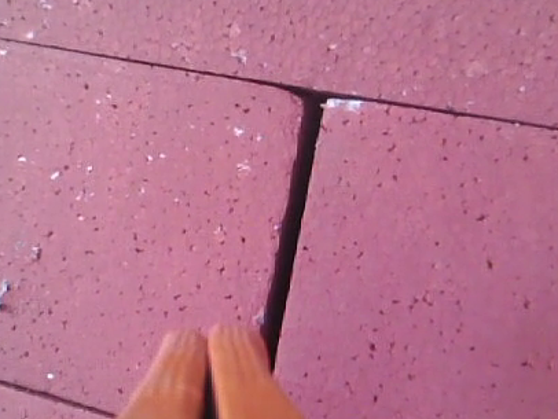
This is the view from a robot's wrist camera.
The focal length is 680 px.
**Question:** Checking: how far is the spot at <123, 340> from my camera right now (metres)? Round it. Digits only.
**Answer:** 0.23

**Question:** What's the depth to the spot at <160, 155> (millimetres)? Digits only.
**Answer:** 226

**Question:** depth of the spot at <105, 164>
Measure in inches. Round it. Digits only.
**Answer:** 9

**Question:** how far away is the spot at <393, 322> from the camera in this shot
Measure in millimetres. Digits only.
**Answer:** 216

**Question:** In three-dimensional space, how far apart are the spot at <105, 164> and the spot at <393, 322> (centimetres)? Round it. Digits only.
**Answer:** 11

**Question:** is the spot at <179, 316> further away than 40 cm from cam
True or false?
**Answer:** false

